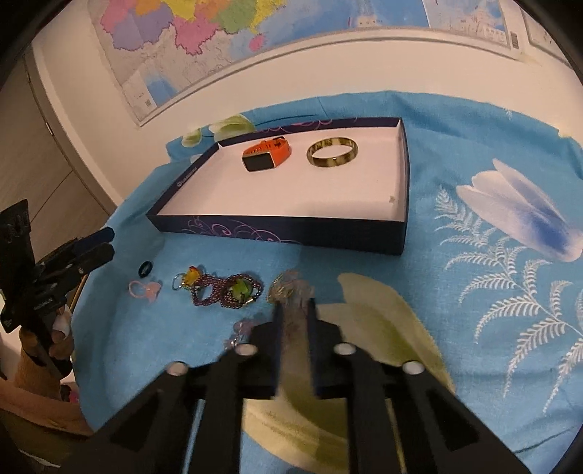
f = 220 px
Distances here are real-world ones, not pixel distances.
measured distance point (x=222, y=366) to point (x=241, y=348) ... 1.2 centimeters
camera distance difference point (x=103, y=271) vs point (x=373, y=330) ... 15.1 centimeters
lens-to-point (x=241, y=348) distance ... 7.7 centimeters
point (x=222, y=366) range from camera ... 6.7 centimeters
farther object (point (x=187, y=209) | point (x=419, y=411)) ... point (x=187, y=209)
